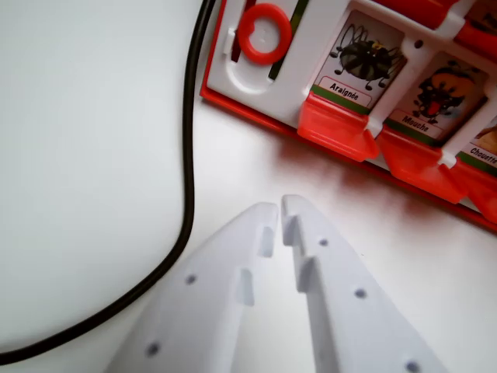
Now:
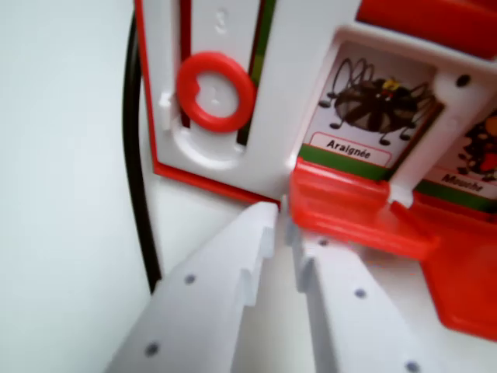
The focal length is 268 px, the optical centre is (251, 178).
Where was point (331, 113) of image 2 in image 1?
[336, 62]
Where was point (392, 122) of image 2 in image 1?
[375, 72]
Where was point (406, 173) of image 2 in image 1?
[378, 110]
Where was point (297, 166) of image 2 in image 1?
[308, 97]
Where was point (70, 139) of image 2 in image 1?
[134, 64]
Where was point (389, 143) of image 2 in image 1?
[371, 88]
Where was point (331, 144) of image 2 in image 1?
[333, 87]
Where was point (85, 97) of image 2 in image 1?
[150, 34]
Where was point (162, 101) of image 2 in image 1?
[229, 31]
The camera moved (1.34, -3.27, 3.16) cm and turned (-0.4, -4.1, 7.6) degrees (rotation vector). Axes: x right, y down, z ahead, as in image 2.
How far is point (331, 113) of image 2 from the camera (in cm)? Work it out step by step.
Match in image 1: (336, 62)
Lens distortion: small
With the camera's turn undone = (336, 62) rotated by (0.4, 4.1, -7.6) degrees = (341, 45)
Disparity in y = 45 − 113 = -68 px
Pixels from centre = 45 − 178 = -133 px
Depth = (focal length × move down − pixels from centre × move ahead) / disparity = (268 × (-3.27) − (-133) × 3.16) / (-68) = (-876.36 − (-420.28)) / (-68) = -456.08 / (-68) = 6.7 cm
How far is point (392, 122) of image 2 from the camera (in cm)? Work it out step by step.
Match in image 1: (375, 72)
Lens distortion: small
With the camera's turn undone = (375, 72) rotated by (0.4, 4.1, -7.6) degrees = (383, 49)
Disparity in y = 49 − 122 = -73 px
Pixels from centre = 49 − 178 = -129 px
Depth = (focal length × move down − pixels from centre × move ahead) / disparity = (268 × (-3.27) − (-129) × 3.16) / (-73) = (-876.36 − (-407.64)) / (-73) = -468.72 / (-73) = 6.4 cm
